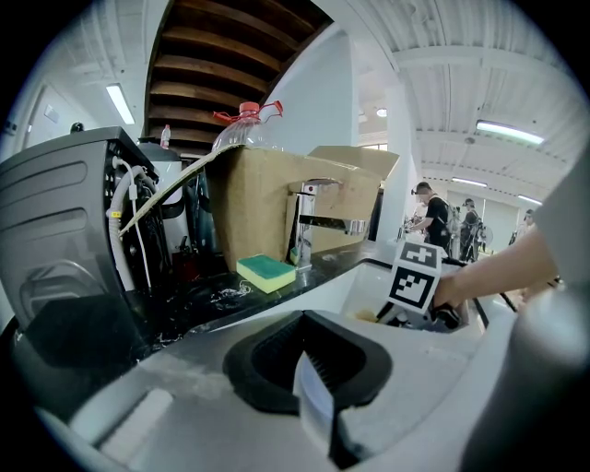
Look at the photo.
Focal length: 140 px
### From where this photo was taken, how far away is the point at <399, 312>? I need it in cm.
18.4cm

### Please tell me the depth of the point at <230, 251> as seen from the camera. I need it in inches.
14.1in

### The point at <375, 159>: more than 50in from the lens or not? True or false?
false

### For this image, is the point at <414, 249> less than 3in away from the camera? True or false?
false

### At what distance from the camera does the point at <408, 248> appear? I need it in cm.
17.2cm

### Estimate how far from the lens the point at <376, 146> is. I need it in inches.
135.2in

